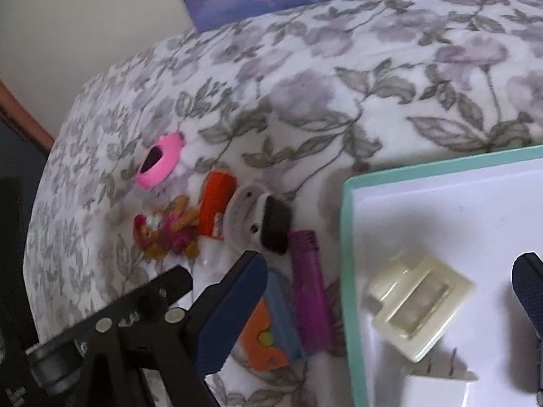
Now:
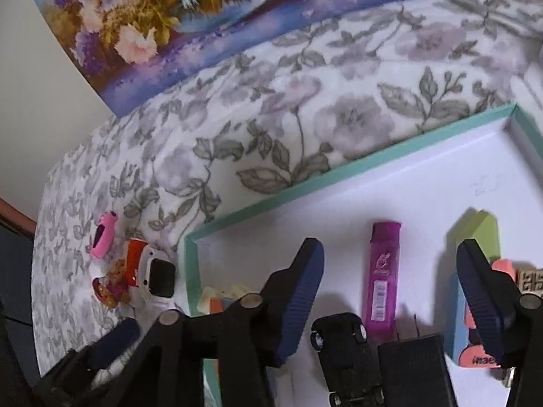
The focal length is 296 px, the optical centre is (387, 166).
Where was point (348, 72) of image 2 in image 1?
[538, 49]
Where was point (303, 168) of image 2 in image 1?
[502, 132]
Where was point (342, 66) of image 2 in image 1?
[530, 42]
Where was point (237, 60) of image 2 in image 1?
[388, 0]
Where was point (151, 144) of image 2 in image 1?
[256, 63]
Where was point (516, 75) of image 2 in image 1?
out of view
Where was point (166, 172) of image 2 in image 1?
[289, 95]
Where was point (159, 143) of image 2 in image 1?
[270, 63]
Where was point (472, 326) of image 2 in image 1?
out of view
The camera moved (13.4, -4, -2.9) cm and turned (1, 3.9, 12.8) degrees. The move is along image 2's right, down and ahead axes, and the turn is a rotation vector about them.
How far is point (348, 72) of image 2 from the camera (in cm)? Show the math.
Match in image 1: (538, 49)
Lens distortion: too large to triangulate
Estimated depth ~ 28.2 cm
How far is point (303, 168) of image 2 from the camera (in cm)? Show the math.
Match in image 1: (502, 132)
Lens distortion: too large to triangulate
Estimated depth ~ 24.3 cm
